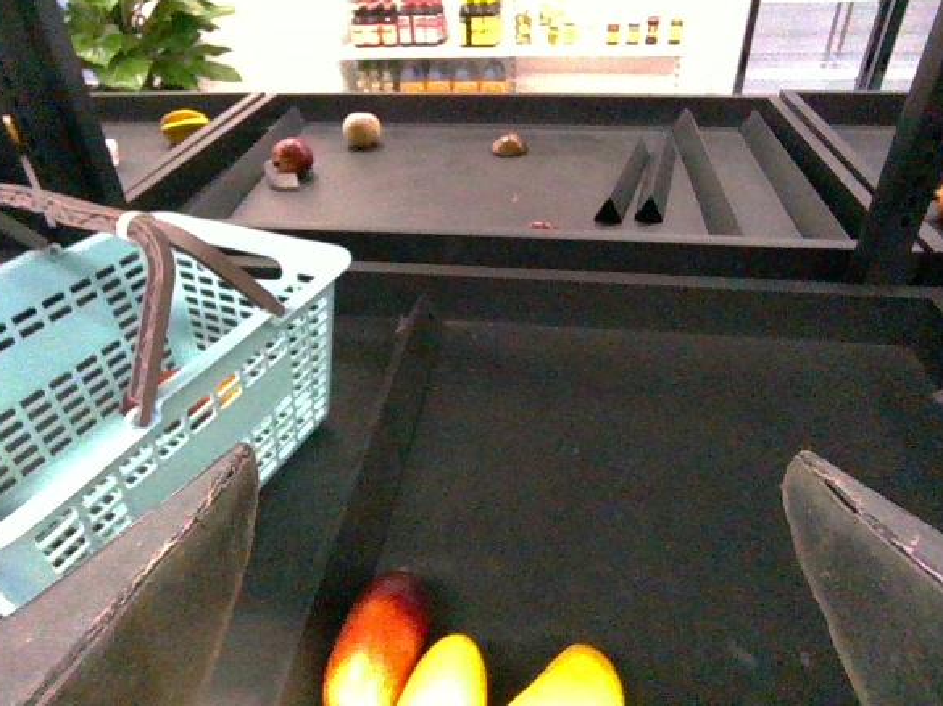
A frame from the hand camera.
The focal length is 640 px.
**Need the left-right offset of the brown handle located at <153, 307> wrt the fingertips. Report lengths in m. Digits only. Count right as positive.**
-0.199

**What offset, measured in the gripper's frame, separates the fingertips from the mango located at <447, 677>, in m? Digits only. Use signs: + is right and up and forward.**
[-0.022, -0.338, 0.170]

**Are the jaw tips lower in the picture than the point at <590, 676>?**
no

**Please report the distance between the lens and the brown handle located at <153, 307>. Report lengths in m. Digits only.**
0.386

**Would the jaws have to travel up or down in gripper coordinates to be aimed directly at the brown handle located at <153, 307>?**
down

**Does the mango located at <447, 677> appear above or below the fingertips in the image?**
below

